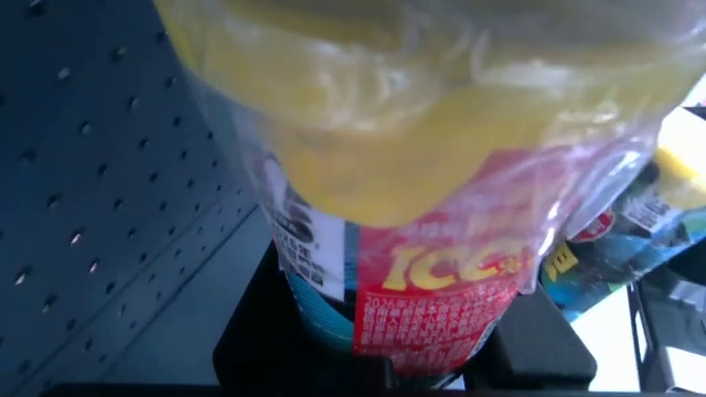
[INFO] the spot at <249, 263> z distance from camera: 12.4 inches
